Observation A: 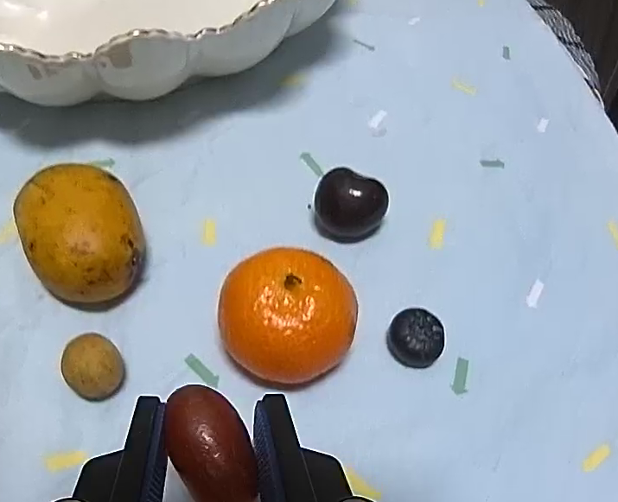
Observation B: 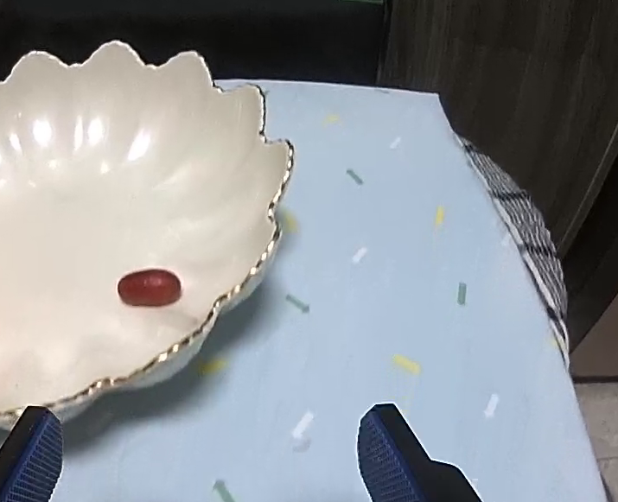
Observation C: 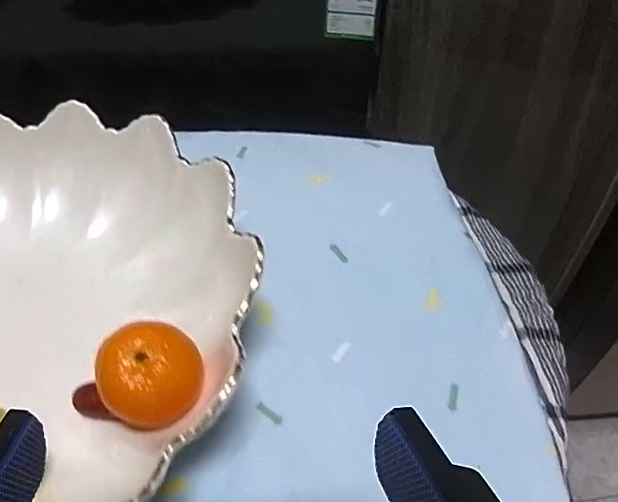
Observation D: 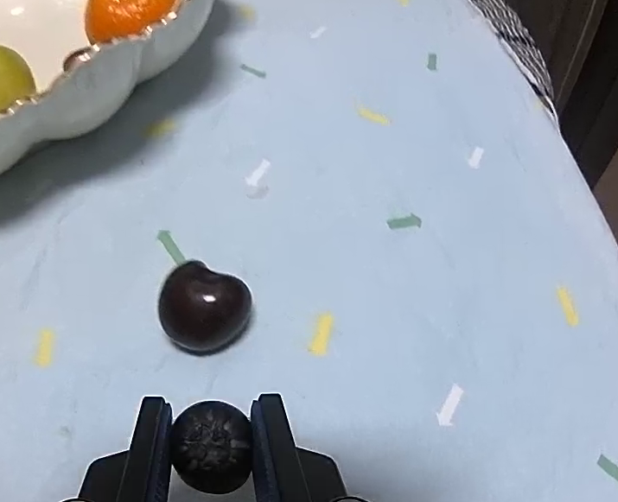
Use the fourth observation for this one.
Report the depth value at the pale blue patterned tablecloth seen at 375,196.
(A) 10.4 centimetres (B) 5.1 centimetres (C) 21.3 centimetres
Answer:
C
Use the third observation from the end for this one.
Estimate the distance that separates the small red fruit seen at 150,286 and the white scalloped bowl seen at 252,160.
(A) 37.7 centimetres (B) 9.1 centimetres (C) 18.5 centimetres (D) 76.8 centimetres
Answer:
B
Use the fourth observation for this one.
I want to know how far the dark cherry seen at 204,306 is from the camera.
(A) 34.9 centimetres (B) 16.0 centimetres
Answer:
B
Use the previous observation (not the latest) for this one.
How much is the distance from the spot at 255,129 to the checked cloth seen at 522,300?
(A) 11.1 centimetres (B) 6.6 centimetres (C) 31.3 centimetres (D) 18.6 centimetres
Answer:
C
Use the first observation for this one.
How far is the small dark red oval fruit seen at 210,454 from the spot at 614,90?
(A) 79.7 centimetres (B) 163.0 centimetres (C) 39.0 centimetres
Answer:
A
